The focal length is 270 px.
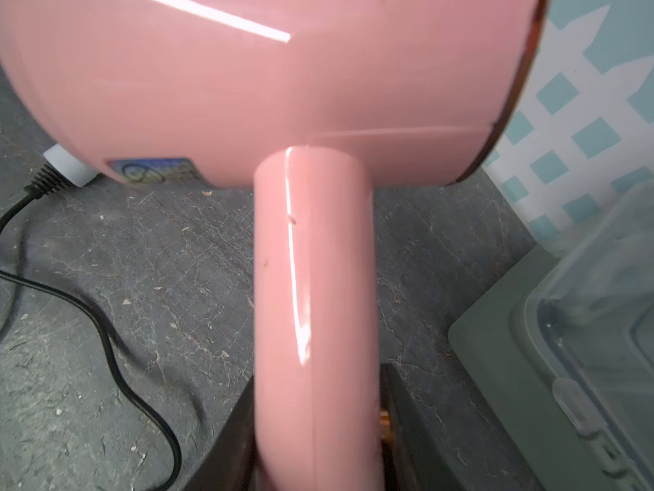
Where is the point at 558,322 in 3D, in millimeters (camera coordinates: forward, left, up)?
(171, -138, -43)

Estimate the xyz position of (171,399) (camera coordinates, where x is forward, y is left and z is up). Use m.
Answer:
(0.206, 0.118, -0.108)

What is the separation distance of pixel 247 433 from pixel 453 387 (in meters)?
0.247

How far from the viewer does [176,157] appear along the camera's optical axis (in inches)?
2.62

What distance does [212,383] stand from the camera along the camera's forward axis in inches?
8.53

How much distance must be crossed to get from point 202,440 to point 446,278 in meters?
0.261

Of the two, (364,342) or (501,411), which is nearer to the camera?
(364,342)

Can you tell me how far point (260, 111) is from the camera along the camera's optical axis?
59mm

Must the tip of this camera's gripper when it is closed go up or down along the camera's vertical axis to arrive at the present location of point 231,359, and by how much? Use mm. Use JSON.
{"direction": "down", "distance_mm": 39}

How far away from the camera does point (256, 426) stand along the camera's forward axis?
7.0 centimetres

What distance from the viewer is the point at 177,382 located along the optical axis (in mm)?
211

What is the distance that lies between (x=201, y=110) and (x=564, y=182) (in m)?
0.419

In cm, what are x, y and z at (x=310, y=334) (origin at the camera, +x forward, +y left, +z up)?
(6.2, 0.4, -1.9)

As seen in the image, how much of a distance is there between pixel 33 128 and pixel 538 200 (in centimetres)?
56.8

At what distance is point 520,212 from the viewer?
1.280ft

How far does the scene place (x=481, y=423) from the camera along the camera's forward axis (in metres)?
0.259

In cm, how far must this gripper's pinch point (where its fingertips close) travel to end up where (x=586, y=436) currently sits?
16.7

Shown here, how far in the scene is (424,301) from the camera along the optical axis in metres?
0.286

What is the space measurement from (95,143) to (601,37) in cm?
41.3

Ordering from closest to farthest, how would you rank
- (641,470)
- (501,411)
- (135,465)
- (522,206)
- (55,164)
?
(641,470) → (135,465) → (55,164) → (501,411) → (522,206)

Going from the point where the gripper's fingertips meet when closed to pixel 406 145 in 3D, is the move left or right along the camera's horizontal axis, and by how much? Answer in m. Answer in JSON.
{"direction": "right", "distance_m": 0.022}

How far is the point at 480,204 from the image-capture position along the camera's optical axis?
0.347 m

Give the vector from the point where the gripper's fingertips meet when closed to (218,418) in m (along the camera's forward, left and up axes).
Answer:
(0.114, 0.080, -0.075)

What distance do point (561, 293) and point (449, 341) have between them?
111 millimetres

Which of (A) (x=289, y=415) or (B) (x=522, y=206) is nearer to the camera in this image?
(A) (x=289, y=415)

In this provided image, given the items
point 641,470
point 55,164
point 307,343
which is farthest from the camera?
point 55,164

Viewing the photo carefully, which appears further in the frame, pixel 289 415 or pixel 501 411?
pixel 501 411
